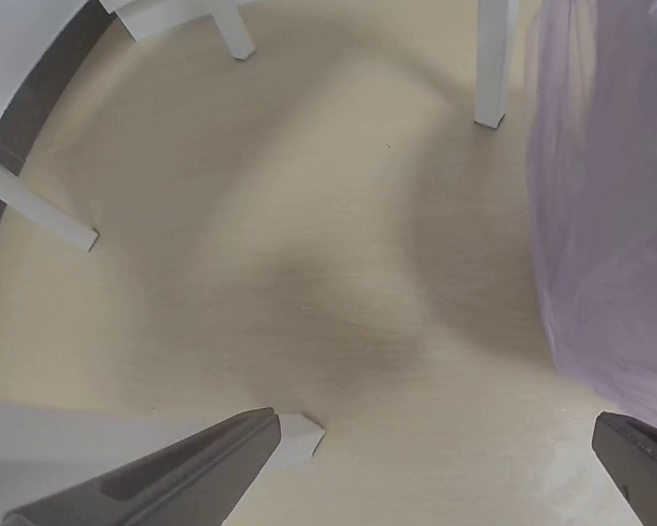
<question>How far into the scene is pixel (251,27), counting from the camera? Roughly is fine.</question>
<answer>approximately 511 mm</answer>
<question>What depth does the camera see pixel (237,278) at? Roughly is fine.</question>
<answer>approximately 329 mm</answer>
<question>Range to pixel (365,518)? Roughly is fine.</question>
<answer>approximately 222 mm</answer>
